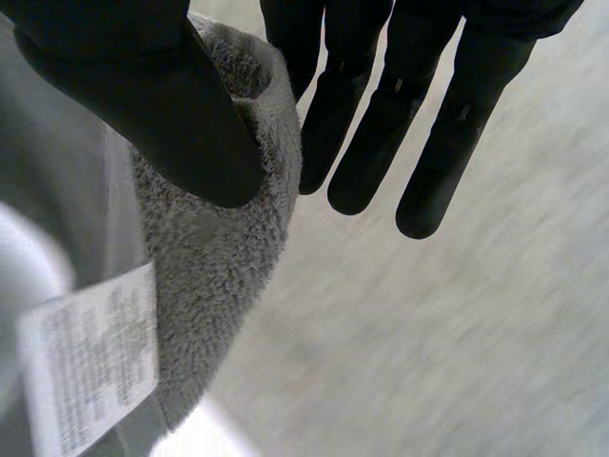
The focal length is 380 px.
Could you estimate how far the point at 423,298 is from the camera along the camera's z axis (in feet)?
1.730

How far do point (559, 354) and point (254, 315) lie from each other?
1.378ft

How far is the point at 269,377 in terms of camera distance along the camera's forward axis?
0.540m

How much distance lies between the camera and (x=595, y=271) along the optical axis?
502mm

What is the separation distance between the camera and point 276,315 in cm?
54.6

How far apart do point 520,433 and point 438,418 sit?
0.349 feet

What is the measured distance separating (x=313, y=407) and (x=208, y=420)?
14.5 cm

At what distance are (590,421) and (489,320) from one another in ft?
0.570

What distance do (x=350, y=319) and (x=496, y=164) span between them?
0.305m

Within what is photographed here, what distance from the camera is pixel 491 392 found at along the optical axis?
504 mm

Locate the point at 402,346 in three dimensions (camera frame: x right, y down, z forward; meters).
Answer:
(0.141, 0.169, 0.523)

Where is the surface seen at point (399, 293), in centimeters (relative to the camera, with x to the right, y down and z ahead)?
(13.9, 9.7, 53.1)

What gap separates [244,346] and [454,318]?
0.992 feet

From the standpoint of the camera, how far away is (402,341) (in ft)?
1.719

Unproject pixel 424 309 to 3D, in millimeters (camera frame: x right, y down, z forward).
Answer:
(174, 119, 526)

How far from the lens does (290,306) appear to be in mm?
544

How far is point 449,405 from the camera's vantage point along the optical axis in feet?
1.670

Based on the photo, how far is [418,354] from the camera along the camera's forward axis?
520 millimetres
